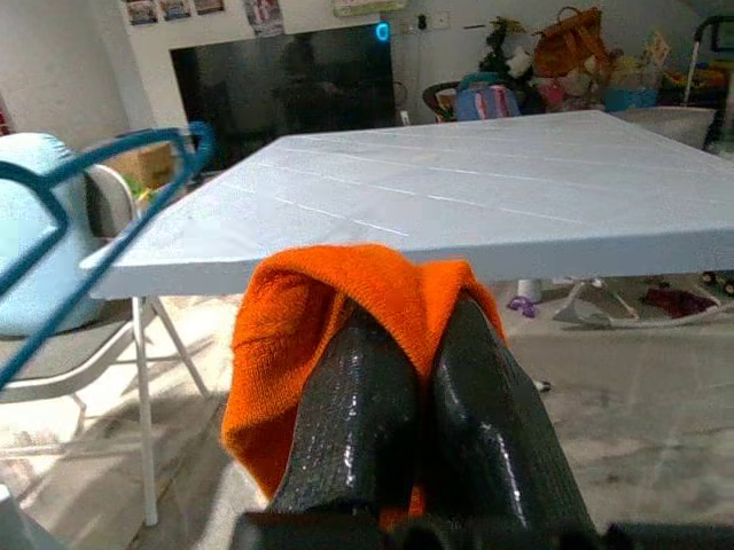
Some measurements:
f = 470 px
depth at the surface at column 346, row 383 = 6 cm
camera depth of the surface at column 246, row 301 = 9 cm
camera-to-surface at column 672, row 188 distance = 50 cm
the surface at column 520, row 219 observed depth = 47 cm
the surface at column 262, row 454 depth (from camera) = 9 cm
the surface at column 516, row 191 camera range = 55 cm
